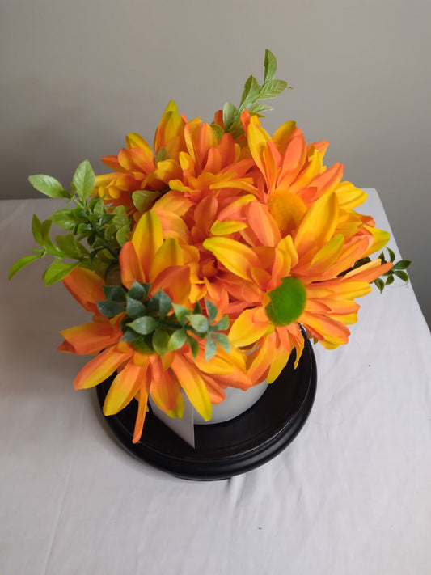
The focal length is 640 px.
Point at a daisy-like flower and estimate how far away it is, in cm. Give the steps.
Position in the image: (147, 361)
Opposite edges: (121, 251), (181, 416)
Span in pixels = sqrt((181 - 121)^2 + (416 - 251)^2) = 176 px
Actual span ≈ 11.4 cm
Distance = focal length * actual span / span in pixels = 640 * 11.4 / 176 = 41.5 cm
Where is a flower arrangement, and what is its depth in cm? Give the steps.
Position in the image: (207, 257)
Opposite edges: (61, 331), (359, 189)
Span in pixels = sqrt((359 - 61)^2 + (331 - 189)^2) = 330 px
Actual span ≈ 21.7 cm
Distance = focal length * actual span / span in pixels = 640 * 21.7 / 330 = 42.1 cm
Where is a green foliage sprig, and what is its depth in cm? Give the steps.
Position in the image: (163, 321)
Opposite edges: (99, 302), (230, 344)
Span in pixels = sqrt((230 - 99)^2 + (344 - 302)^2) = 138 px
Actual span ≈ 7.9 cm
Distance = focal length * actual span / span in pixels = 640 * 7.9 / 138 = 36.6 cm
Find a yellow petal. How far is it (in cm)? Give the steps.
Position in the image: (147, 238)
Opposite edges: (145, 275), (150, 210)
Span in pixels = sqrt((150 - 145)^2 + (275 - 210)^2) = 65 px
Actual span ≈ 4.0 cm
Distance = focal length * actual span / span in pixels = 640 * 4.0 / 65 = 39.4 cm
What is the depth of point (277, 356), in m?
0.439
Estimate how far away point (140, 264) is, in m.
0.401
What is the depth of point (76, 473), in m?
0.565
